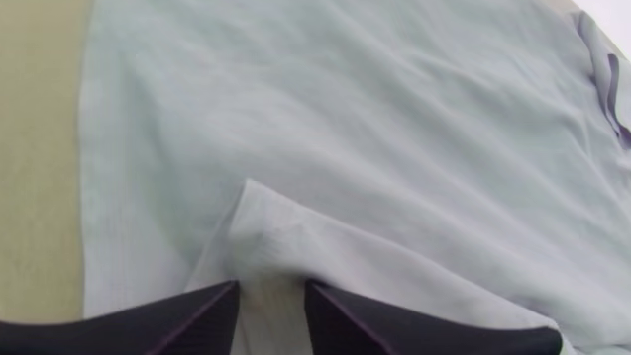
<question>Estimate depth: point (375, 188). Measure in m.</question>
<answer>0.153</answer>
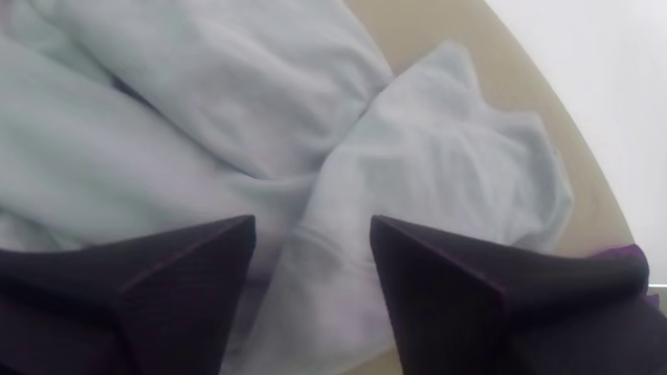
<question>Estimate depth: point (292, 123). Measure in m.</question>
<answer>0.161</answer>
